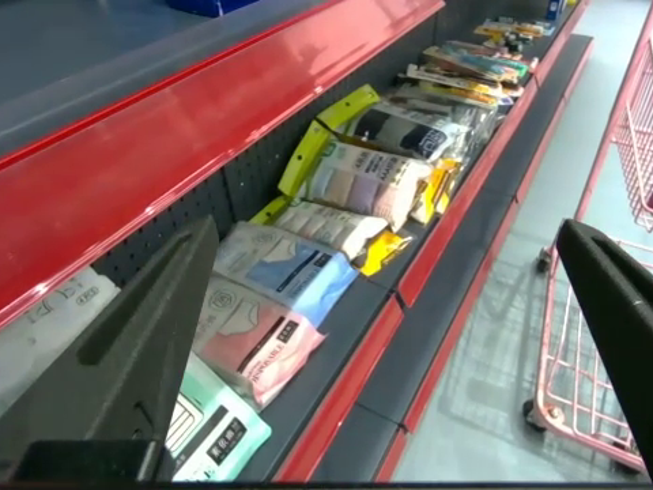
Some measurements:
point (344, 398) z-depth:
54.8 centimetres
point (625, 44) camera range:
245.3 centimetres
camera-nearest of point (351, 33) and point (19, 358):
Point (351, 33)
